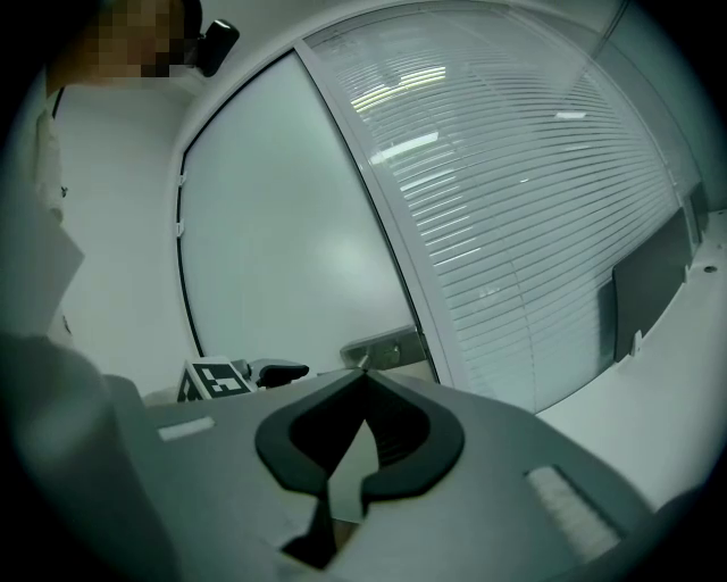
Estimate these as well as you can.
The depth at pixel [285, 339] is 0.421 m.
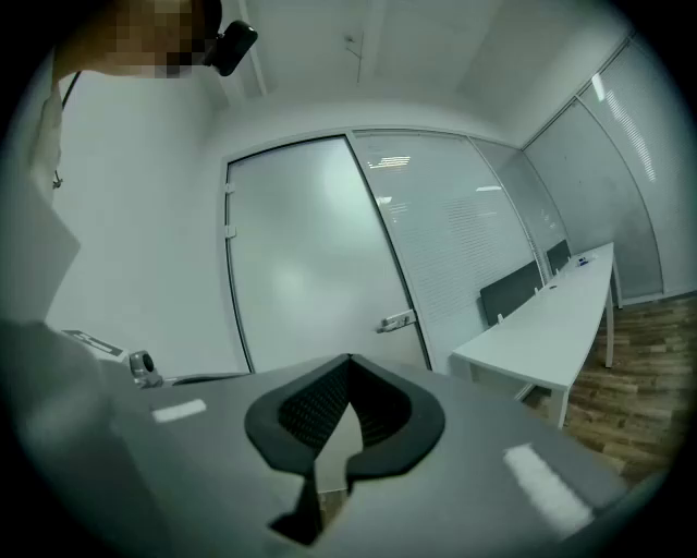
The depth at pixel [249, 240] is 0.832 m.
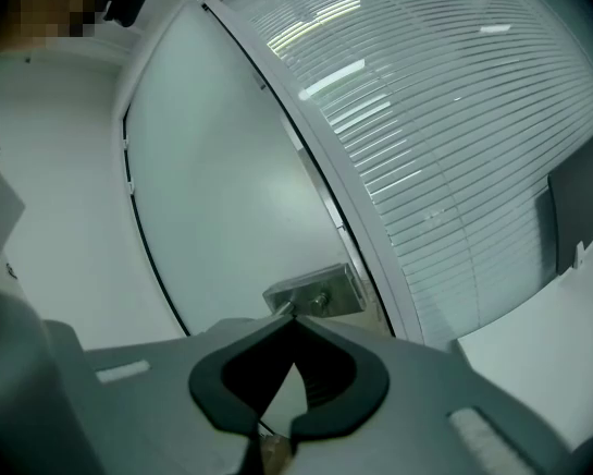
The depth at pixel [173, 119] is 0.453 m.
